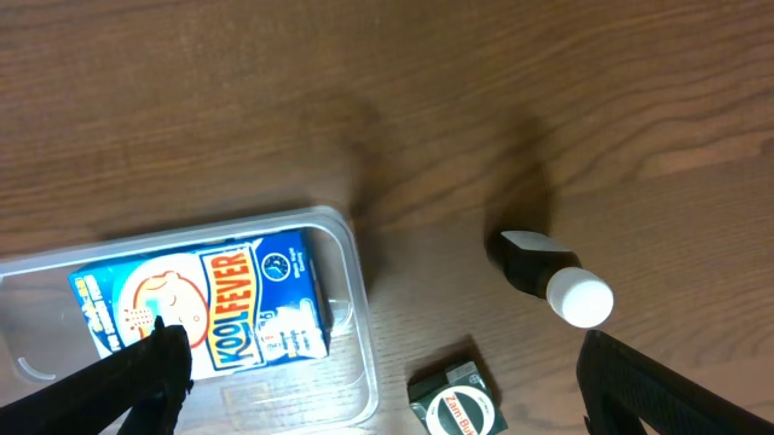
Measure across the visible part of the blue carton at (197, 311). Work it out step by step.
Actual size ~ 17.1 cm
Opposite edges: (90, 329), (317, 292)
Size in the image = sqrt((317 - 90)**2 + (329 - 292)**2) = 230 px
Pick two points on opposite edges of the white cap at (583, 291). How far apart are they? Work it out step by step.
Actual size ~ 3.0 cm
Opposite edges: (563, 318), (595, 276)
Size in the image = sqrt((595 - 563)**2 + (318 - 276)**2) = 53 px
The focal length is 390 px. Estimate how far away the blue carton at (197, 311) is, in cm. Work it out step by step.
Depth = focal length * actual size / size in the image = 390 * 17.1 / 230 = 29.0 cm
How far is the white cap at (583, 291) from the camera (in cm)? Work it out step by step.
Depth = focal length * actual size / size in the image = 390 * 3.0 / 53 = 22.1 cm
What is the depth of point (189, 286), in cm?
29.3
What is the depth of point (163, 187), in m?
0.311
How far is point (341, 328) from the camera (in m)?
0.336
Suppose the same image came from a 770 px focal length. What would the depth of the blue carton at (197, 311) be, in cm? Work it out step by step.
Depth = focal length * actual size / size in the image = 770 * 17.1 / 230 = 57.2 cm
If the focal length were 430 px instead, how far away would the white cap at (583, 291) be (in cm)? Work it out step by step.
Depth = focal length * actual size / size in the image = 430 * 3.0 / 53 = 24.3 cm
